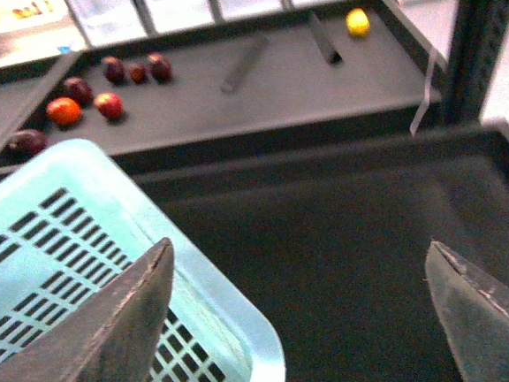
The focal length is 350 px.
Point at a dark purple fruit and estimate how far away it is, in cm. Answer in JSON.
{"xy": [77, 91], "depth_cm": 114.0}
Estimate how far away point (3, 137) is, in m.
0.96
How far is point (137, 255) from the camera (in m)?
0.36
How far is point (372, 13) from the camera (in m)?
1.29
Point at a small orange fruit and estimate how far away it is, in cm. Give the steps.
Pixel: (64, 110)
Edges: (53, 100), (75, 123)
Apparent size = sqrt((75 - 53)^2 + (123 - 100)^2) = 32 px
True size ≈ 9.5 cm
Depth = focal length * true size / apparent size = 350 * 9.5 / 32 = 103.9 cm
